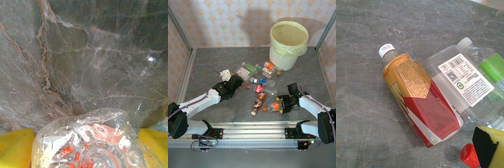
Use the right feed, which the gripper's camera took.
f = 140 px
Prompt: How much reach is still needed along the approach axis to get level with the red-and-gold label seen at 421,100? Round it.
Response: 4 in.

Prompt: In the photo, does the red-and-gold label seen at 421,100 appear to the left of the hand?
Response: No.

